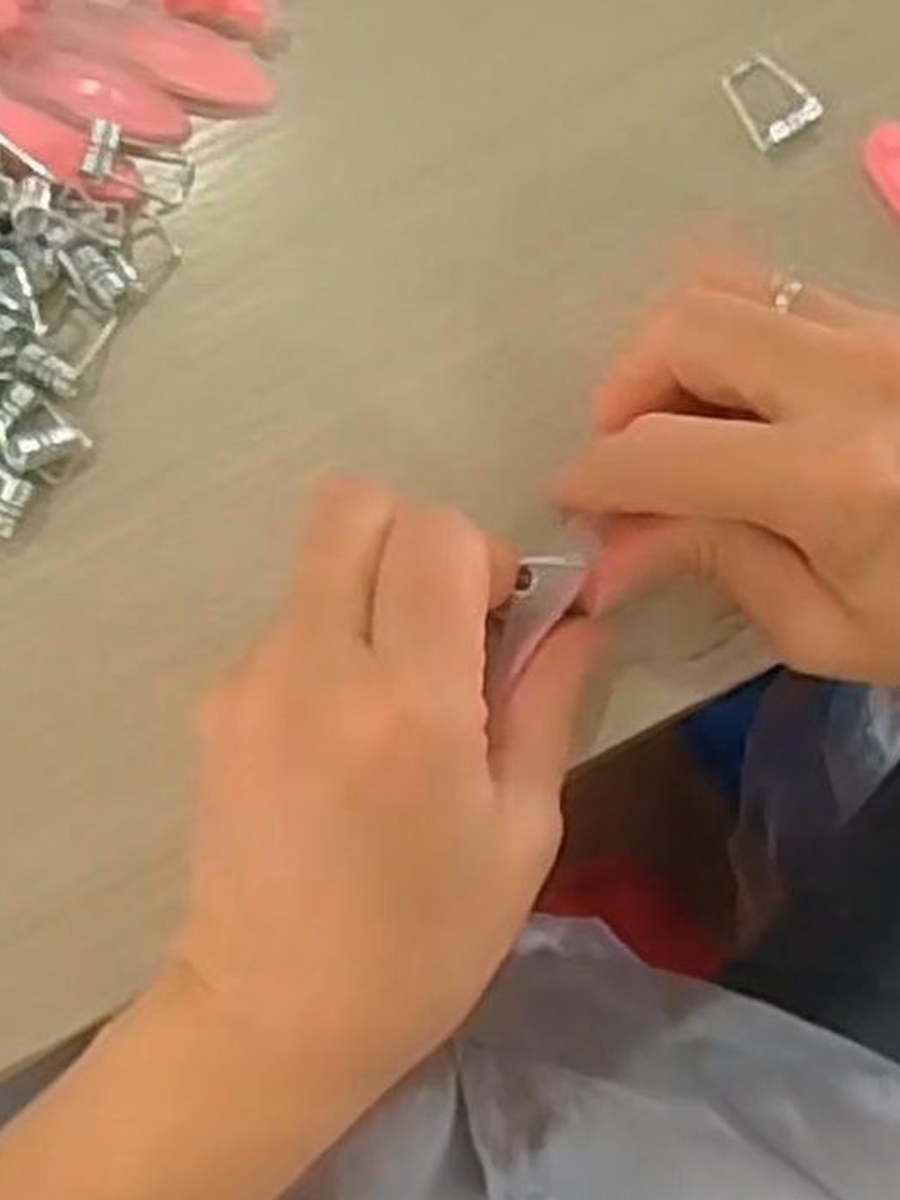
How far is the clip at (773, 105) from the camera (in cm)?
32.2
